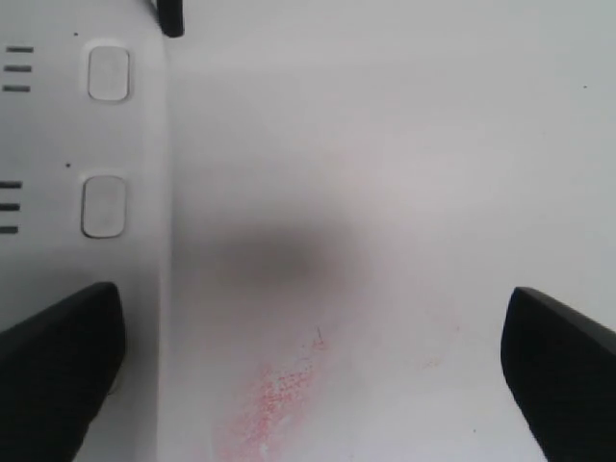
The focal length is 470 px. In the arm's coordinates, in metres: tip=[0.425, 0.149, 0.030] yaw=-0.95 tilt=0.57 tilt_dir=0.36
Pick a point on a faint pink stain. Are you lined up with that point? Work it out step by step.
Faint pink stain: at (279, 395)
Spot straight below the gripper: (286, 332)
Offset right in the image ≈ -0.002 m
Offset up in the image ≈ -0.021 m
Image right, in the arm's axes = (cos(yaw), sin(yaw)) = (cos(-0.95), sin(-0.95)) = (0.582, -0.813)
Image up, in the arm's axes = (-sin(yaw), cos(yaw)) = (0.813, 0.582)
Move = offset right × image right + offset up × image up = -0.002 × (0.582, -0.813) + (-0.021) × (0.813, 0.582) = (-0.018, -0.011) m
Goal = tip + move = (0.425, 0.149) + (-0.018, -0.011) = (0.407, 0.138) m
Distance to move = √((-0.018)² + (-0.011)²) = 0.021 m
Lined up (within 0.02 m)? 0.021 ≥ 0.02, so no
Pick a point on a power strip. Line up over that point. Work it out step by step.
Power strip: at (58, 134)
Spot straight below the gripper: (286, 332)
Offset right in the image ≈ -0.072 m
Offset up in the image ≈ 0.058 m
Image right, in the arm's axes = (cos(yaw), sin(yaw)) = (cos(-0.95), sin(-0.95)) = (0.582, -0.813)
Image up, in the arm's axes = (-sin(yaw), cos(yaw)) = (0.813, 0.582)
Move = offset right × image right + offset up × image up = -0.072 × (0.582, -0.813) + 0.058 × (0.813, 0.582) = (0.005, 0.092) m
Goal = tip + move = (0.425, 0.149) + (0.005, 0.092) = (0.430, 0.241) m
Distance to move = √(0.005² + 0.092²) = 0.092 m
Already lined up (within 0.02 m)? 0.092 ≥ 0.02, so no
